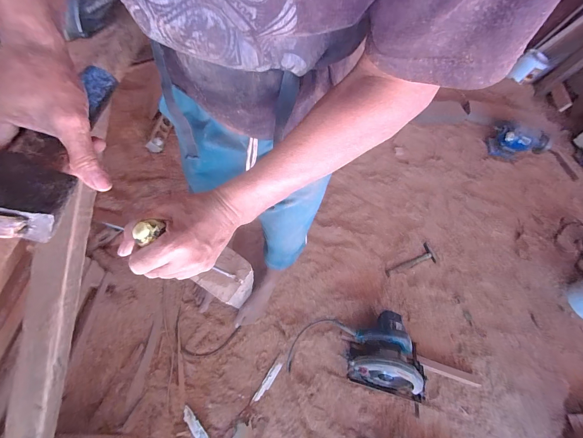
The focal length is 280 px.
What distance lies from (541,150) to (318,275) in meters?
1.274

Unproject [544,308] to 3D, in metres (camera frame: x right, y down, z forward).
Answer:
(0.909, 0.322, 0.999)

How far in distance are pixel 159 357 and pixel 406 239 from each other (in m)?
0.994

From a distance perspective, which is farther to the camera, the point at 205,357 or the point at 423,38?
the point at 205,357

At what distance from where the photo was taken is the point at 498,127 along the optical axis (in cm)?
144.6

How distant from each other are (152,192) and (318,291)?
743 mm

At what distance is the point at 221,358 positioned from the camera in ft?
2.939

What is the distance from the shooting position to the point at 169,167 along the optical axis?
3.764 feet

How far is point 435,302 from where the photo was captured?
1.014 m

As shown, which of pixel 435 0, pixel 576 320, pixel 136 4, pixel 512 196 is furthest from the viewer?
pixel 512 196

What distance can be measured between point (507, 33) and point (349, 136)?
0.134 m

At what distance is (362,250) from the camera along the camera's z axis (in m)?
1.096

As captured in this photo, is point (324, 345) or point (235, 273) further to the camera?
point (324, 345)

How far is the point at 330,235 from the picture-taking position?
1.125 meters

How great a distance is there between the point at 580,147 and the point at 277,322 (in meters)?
1.837

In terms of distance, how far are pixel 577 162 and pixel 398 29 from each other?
6.264 feet

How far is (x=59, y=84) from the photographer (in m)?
0.234

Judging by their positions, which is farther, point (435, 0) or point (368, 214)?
point (368, 214)

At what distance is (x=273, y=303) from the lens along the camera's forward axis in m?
1.005

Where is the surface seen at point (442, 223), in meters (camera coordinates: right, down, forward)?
(0.654, 0.019, 1.198)

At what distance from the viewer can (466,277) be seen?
1.078 metres

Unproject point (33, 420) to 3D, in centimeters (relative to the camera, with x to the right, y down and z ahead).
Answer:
(-43.3, 33.8, 46.6)

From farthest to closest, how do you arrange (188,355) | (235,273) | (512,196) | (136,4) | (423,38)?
(512,196) > (188,355) > (235,273) > (136,4) > (423,38)
